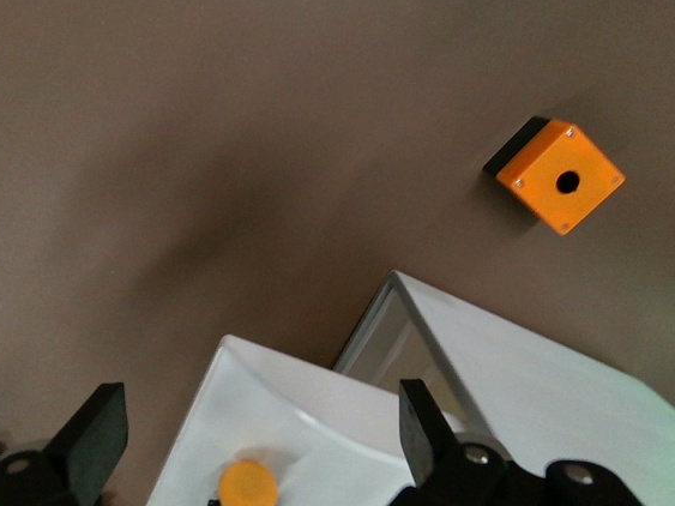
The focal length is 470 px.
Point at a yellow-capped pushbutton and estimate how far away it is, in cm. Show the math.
Pixel: (247, 482)
Endpoints: (220, 483), (275, 483)
Span in the image = 275 − 220 = 55 px
True span ≈ 3.5 cm
Depth = focal length × true span / span in the image = 470 × 3.5 / 55 = 29.9 cm
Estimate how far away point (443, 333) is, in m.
0.392
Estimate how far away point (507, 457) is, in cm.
10.9
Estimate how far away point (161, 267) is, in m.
0.505
